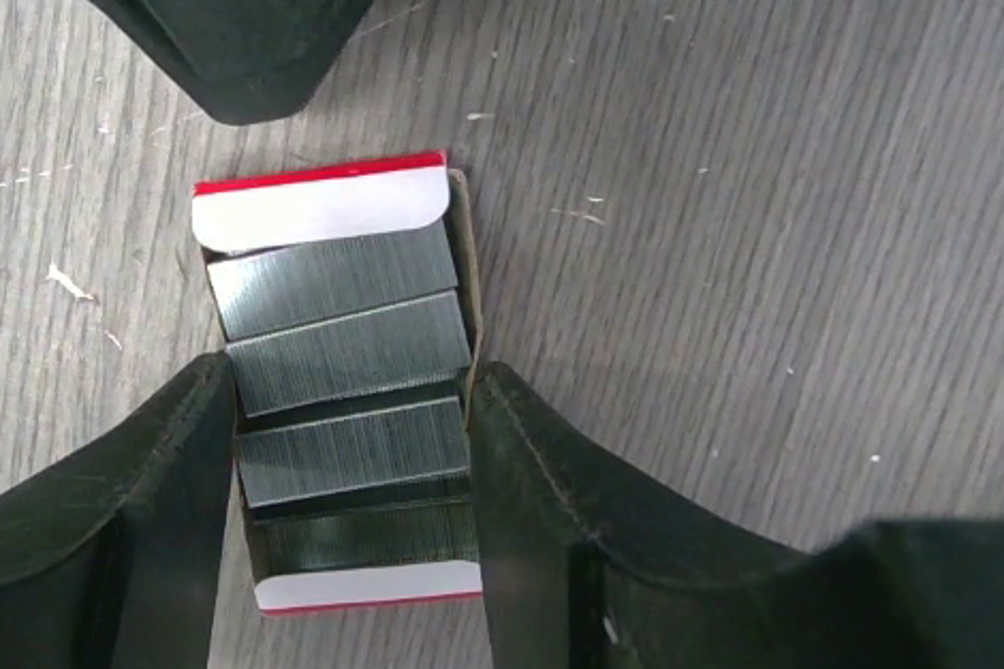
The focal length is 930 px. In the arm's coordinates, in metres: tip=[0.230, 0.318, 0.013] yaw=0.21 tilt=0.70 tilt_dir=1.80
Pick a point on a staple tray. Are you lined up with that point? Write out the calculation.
Staple tray: pixel (327, 204)
Going straight down, the gripper lands at: (348, 379)
Offset right in the image ≈ -0.002 m
Offset up in the image ≈ 0.029 m
Image right, in the arm's axes = (cos(yaw), sin(yaw)) = (cos(0.21), sin(0.21)) = (0.978, 0.208)
Image up, in the arm's axes = (-sin(yaw), cos(yaw)) = (-0.208, 0.978)
Move = offset right × image right + offset up × image up = -0.002 × (0.978, 0.208) + 0.029 × (-0.208, 0.978) = (-0.008, 0.028) m
New position = tip + move = (0.230, 0.318) + (-0.008, 0.028) = (0.222, 0.346) m
Distance to move = √((-0.008)² + 0.028²) = 0.029 m
Lined up (within 0.02 m)? 0.029 ≥ 0.02, so no
